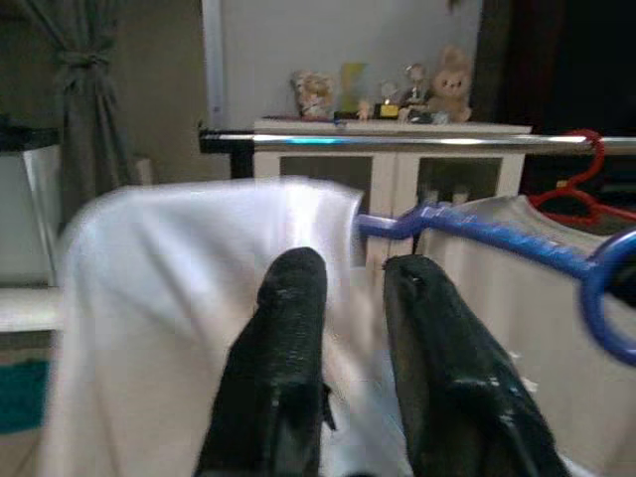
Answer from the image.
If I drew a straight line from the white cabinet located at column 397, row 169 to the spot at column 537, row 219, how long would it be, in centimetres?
It's about 50.4 centimetres.
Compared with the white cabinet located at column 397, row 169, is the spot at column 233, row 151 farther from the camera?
no
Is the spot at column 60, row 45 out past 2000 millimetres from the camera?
no
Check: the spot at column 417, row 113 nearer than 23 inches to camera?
no
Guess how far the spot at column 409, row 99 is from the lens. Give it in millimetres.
The depth is 1236 millimetres.
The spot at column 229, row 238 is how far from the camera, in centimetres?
I'd estimate 15.0 centimetres.
